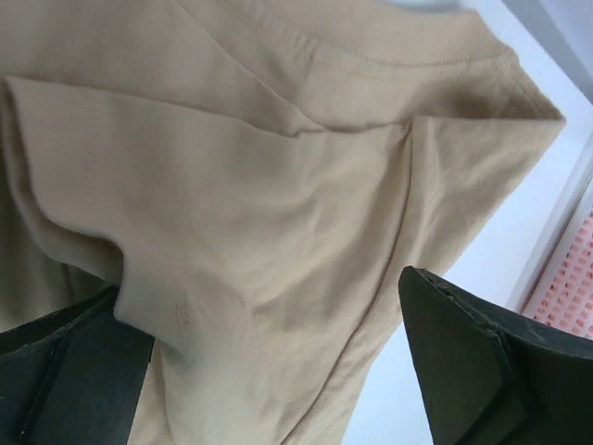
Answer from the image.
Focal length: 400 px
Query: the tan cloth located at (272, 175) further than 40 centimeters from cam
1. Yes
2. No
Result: 2
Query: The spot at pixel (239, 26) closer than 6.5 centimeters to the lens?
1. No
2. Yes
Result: 1
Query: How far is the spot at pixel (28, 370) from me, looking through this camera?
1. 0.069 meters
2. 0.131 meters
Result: 1
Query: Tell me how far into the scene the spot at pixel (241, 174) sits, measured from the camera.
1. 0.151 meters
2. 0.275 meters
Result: 1
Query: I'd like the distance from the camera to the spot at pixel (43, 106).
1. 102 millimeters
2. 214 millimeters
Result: 1
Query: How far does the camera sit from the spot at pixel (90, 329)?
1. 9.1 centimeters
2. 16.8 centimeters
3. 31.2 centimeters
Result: 1
